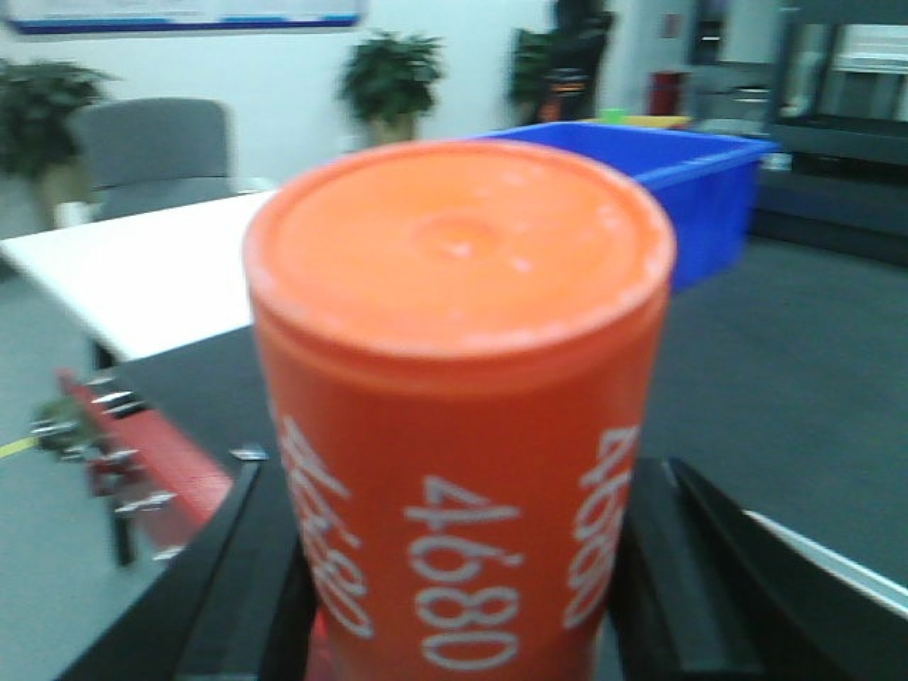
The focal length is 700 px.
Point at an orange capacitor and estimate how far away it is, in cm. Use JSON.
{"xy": [461, 412], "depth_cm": 6.7}
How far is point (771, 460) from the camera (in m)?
0.57
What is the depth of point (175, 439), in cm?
60.3
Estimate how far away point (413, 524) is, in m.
0.07
